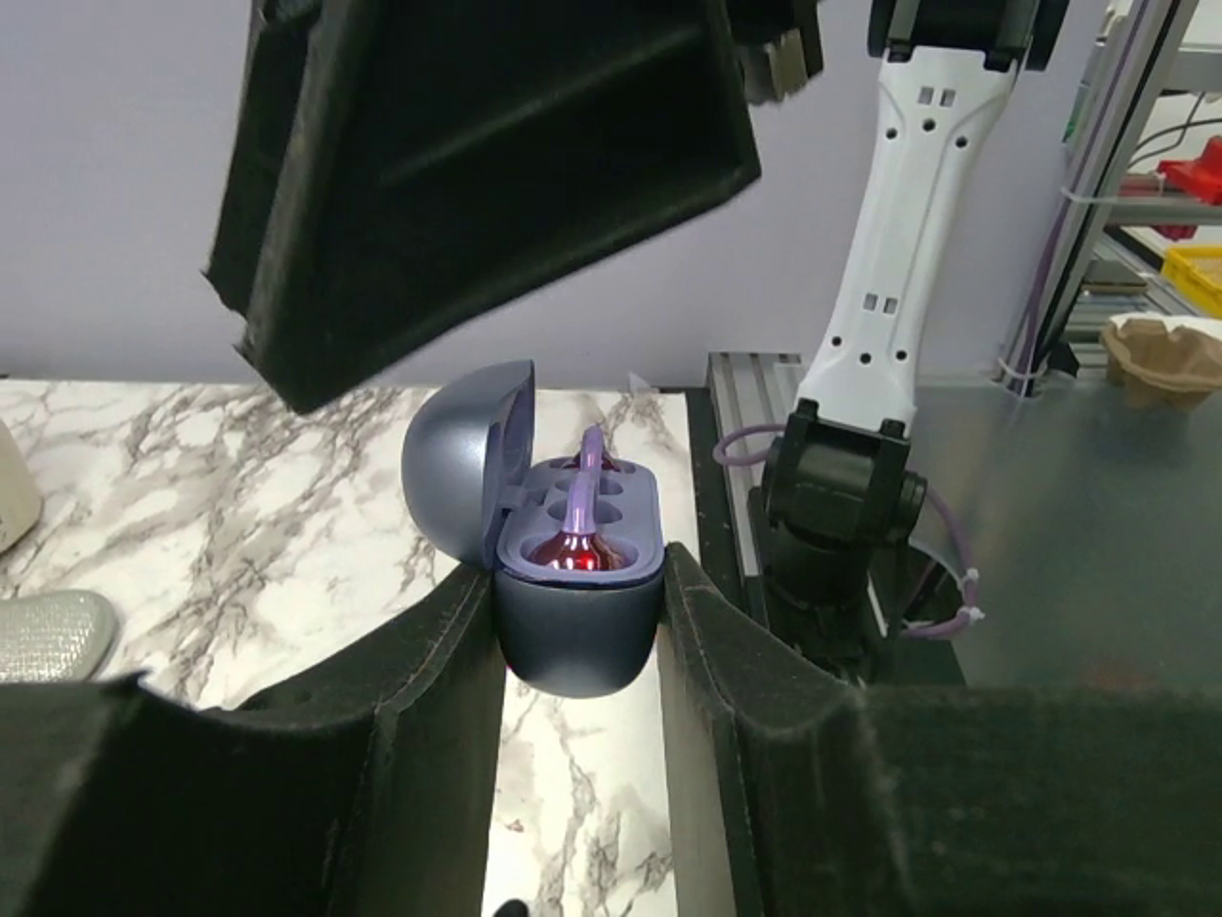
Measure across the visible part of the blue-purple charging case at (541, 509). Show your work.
True size ~ 5.5 cm
Opposite edges: (457, 380), (643, 665)
Size in the image = sqrt((643 - 457)**2 + (665 - 380)**2) = 340 px
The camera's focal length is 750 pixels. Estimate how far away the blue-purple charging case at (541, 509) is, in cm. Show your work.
Depth = focal length * true size / size in the image = 750 * 5.5 / 340 = 12.1 cm
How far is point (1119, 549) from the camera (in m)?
0.55
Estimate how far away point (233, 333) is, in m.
0.74
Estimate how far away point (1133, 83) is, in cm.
56.6
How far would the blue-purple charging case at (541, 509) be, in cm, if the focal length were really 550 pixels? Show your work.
Depth = focal length * true size / size in the image = 550 * 5.5 / 340 = 8.9 cm
